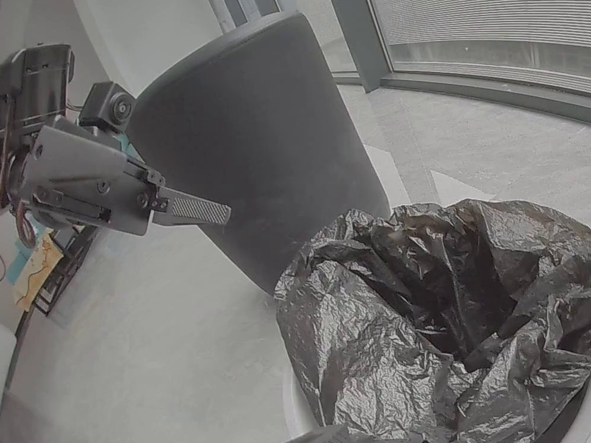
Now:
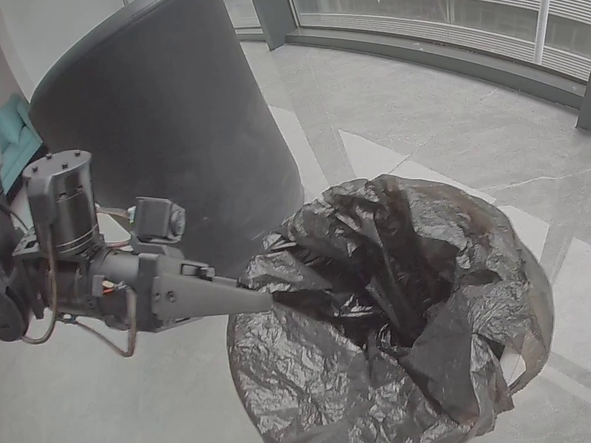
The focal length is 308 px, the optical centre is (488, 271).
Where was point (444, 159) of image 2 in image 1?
[533, 198]
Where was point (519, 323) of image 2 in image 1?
moved
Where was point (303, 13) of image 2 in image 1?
[397, 61]
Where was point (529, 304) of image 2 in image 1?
moved
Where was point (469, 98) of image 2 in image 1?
[558, 137]
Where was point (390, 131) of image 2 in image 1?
[479, 170]
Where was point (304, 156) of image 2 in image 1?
[395, 191]
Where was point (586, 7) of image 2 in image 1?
out of view
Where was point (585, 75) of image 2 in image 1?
out of view
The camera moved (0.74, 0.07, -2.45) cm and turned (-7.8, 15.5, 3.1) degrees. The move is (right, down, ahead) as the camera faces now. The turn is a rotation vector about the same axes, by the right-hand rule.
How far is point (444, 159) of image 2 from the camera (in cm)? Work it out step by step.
Match in image 1: (533, 198)
Lens distortion: small
Without the rotation = (533, 198) rotated by (7.8, -15.5, -3.1) degrees = (444, 152)
Shift in y = 152 - 159 = -7 px, too small to triangulate
Depth by eye ≈ 63.1 cm
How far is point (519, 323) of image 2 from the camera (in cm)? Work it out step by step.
Match in image 1: it moved, so can't triangulate
Depth by eye ≈ 18.1 cm
